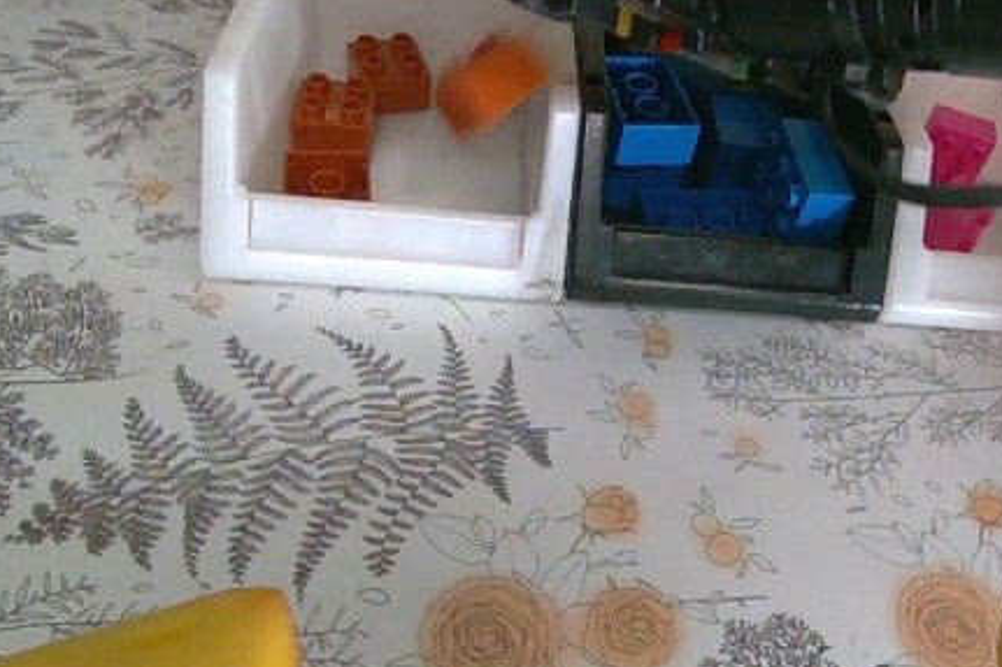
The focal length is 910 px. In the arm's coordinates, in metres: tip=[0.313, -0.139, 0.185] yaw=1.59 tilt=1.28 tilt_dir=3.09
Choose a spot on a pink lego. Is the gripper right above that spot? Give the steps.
Pink lego: pixel (965, 140)
Going straight down, the gripper lands: below the picture
Error right in the picture ≈ 0.187 m
Error up in the picture ≈ 0.324 m
Picture right, in the arm's axes = (cos(yaw), sin(yaw)) = (cos(1.59), sin(1.59)) = (-0.019, 1.000)
Picture up, in the arm's axes = (-sin(yaw), cos(yaw)) = (-1.000, -0.019)
Move = error right × picture right + error up × picture up = 0.187 × (-0.019, 1.000) + 0.324 × (-1.000, -0.019) = (-0.328, 0.181) m
Target = tip + move = (0.313, -0.139) + (-0.328, 0.181) = (-0.015, 0.042) m
Length of the move = √((-0.328)² + 0.181²) = 0.375 m
Lined up (within 0.02 m)? 0.375 ≥ 0.02, so no
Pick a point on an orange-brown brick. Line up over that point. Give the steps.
Orange-brown brick: pixel (387, 61)
Going straight down, the gripper lands: below the picture
Error right in the picture ≈ -0.087 m
Error up in the picture ≈ 0.325 m
Picture right, in the arm's axes = (cos(yaw), sin(yaw)) = (cos(1.59), sin(1.59)) = (-0.019, 1.000)
Picture up, in the arm's axes = (-sin(yaw), cos(yaw)) = (-1.000, -0.019)
Move = error right × picture right + error up × picture up = -0.087 × (-0.019, 1.000) + 0.325 × (-1.000, -0.019) = (-0.323, -0.093) m
Target = tip + move = (0.313, -0.139) + (-0.323, -0.093) = (-0.010, -0.232) m
Length of the move = √((-0.323)² + (-0.093)²) = 0.336 m
Already lined up (within 0.02 m)? 0.336 ≥ 0.02, so no
